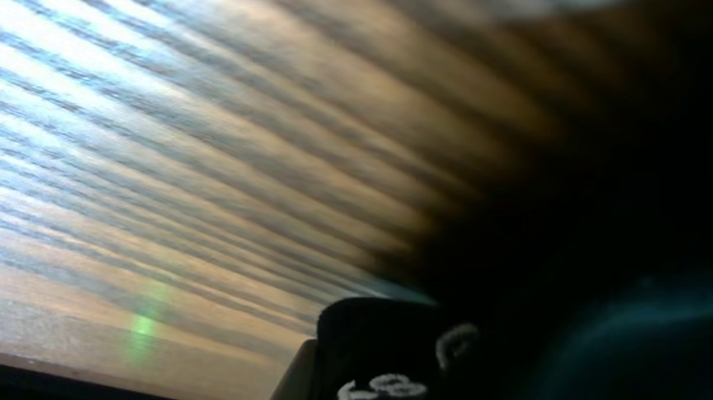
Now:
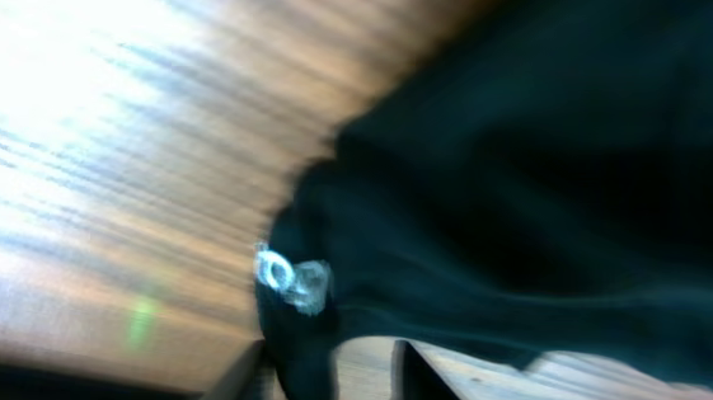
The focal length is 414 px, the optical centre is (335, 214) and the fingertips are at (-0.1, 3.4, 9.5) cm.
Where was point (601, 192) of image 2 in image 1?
out of view
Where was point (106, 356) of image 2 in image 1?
[106, 370]
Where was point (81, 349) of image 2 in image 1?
[79, 363]
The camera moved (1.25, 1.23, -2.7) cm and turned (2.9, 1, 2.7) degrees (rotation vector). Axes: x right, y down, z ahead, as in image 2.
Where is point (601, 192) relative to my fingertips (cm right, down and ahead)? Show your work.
In image 1: out of view, so can't triangulate
Estimated depth: about 10.5 cm
Right of the camera = (x - centre x) * depth / focal length = (601 - 335) * 10.5 / 414 = 6.7 cm
Down from the camera = (y - centre y) * depth / focal length = (192 - 214) * 10.5 / 414 = -0.6 cm
Offset = (right, down, depth) - fingertips = (6.7, -0.6, 10.5) - (-0.1, 3.4, 9.5) = (6.8, -4.0, 1.0) cm
Between the fingers? no
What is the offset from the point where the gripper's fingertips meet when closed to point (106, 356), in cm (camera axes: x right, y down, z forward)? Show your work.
In image 1: (106, 370)
Lens distortion: small
With the camera's turn undone = (106, 370) rotated by (-2.9, -1, -2.7) degrees = (100, 407)
Shift in y = 407 - 356 = 51 px
Pixels from centre = 407 - 214 = 193 px
Depth = (focal length * move down - pixels from centre * move ahead) / shift = (414 * 1.23 - 193 * (-2.7)) / 51 = (509.22 - (-521.1)) / 51 = 1030.32 / 51 = 20.2 cm
Right of the camera = (x - centre x) * depth / focal length = (106 - 335) * 20.2 / 414 = -11.2 cm
Down from the camera = (y - centre y) * depth / focal length = (356 - 214) * 20.2 / 414 = 6.9 cm
Offset = (right, down, depth) - fingertips = (-11.2, 6.9, 20.2) - (-0.1, 3.4, 9.5) = (-11.1, 3.5, 10.7) cm
Between the fingers? no
